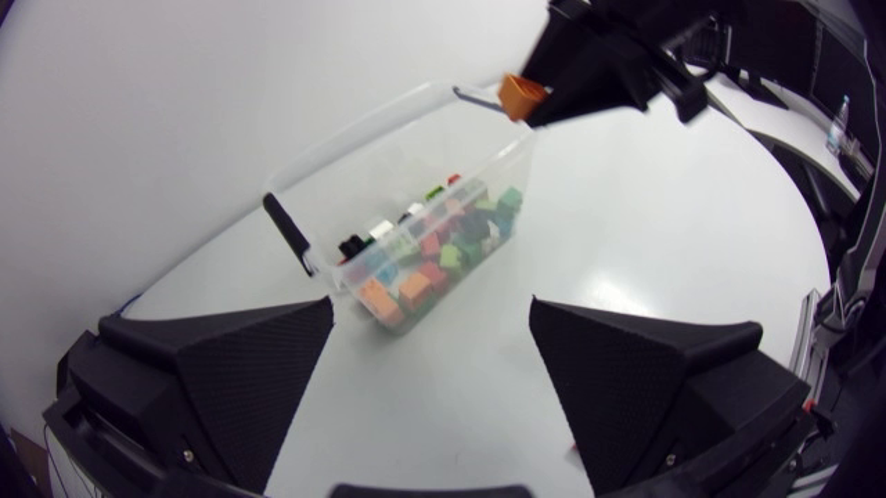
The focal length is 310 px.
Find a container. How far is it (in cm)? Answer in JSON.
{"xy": [407, 188], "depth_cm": 46.0}
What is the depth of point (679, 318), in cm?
29.1
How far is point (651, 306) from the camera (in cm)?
31.4
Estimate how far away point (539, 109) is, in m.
0.181
